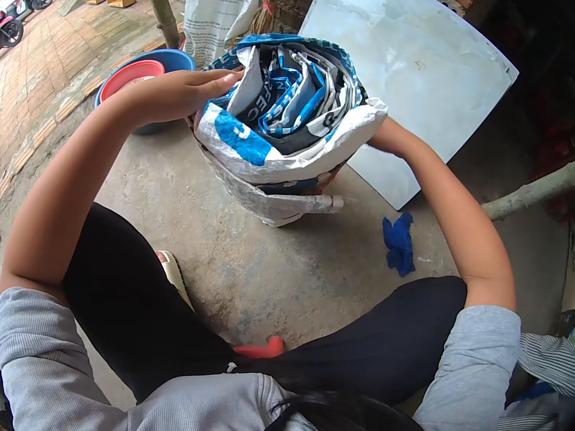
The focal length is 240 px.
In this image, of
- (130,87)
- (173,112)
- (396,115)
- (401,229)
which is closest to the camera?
(130,87)

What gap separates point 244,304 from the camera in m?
0.64

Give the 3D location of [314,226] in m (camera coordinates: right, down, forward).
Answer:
(0.079, 0.031, 0.711)

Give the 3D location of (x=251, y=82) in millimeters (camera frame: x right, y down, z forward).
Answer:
(-35, -146, 233)

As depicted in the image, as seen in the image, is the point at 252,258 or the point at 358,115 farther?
the point at 252,258

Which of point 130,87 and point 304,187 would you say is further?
point 304,187

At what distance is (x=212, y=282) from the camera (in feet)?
2.12

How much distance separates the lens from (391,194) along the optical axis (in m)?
0.74

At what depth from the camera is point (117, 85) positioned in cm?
63.0

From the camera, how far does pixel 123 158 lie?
701 millimetres

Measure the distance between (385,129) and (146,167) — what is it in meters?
0.73

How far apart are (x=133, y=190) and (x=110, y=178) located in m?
0.12

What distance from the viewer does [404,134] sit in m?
0.31

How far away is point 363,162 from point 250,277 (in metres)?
0.51

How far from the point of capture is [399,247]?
687 mm

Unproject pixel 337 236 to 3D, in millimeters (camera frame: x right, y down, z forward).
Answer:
(149, 61, 710)

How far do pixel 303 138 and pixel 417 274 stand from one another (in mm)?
683

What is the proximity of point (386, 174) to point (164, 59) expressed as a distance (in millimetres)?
922

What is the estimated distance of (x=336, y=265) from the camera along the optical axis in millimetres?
692

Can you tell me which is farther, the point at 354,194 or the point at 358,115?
the point at 354,194

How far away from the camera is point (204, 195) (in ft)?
2.32

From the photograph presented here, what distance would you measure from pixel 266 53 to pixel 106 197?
0.73 meters

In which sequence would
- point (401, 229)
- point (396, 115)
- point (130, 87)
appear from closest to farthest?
point (130, 87)
point (396, 115)
point (401, 229)
